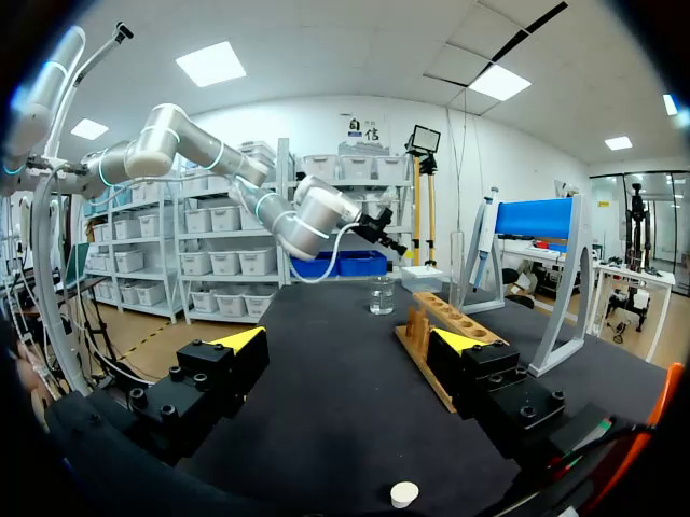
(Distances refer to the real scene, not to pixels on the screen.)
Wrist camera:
- Could you work out the distance between pixel column 402, row 102 and pixel column 514, row 245?
- 2.15 m
- Range to pixel column 514, row 245?
- 1.89 m
- From the viewpoint of this shot, is pixel column 364, row 92 under 5 m away? Return a boolean.
- true
- what is distance of pixel column 487, row 198 to the camera
- 0.41 m
- distance from pixel column 384, row 443 to pixel column 216, row 318?
- 2.31 m
- 1 m — is pixel column 216, row 318 closer than that to the camera? Return a boolean.
- false
- How much more distant from the viewpoint is pixel column 432, row 211 than pixel column 384, row 443?
- 1.98 m
